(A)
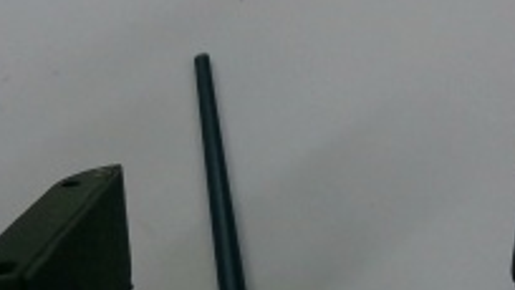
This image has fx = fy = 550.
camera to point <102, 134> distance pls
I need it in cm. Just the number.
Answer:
18.3
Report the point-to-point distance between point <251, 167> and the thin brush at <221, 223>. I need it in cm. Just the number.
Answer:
2.1
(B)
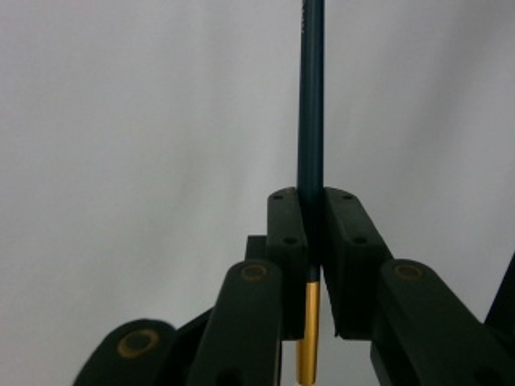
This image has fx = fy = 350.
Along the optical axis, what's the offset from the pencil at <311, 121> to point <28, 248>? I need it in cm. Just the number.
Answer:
6.6
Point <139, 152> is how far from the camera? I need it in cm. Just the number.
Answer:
15.5
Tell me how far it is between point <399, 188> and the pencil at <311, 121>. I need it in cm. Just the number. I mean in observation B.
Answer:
9.8
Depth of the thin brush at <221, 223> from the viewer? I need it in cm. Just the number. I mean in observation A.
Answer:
16.7
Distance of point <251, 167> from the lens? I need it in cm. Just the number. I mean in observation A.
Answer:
17.5
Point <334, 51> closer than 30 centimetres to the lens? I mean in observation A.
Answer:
Yes.
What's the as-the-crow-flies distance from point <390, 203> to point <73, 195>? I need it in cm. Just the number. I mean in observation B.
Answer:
14.2
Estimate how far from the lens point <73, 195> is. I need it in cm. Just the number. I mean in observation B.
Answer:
15.3
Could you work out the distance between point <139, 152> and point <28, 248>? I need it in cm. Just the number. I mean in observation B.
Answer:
6.0
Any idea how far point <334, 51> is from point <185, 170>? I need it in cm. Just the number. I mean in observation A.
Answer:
6.6
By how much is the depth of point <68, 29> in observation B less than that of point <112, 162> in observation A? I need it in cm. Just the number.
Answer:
2.7
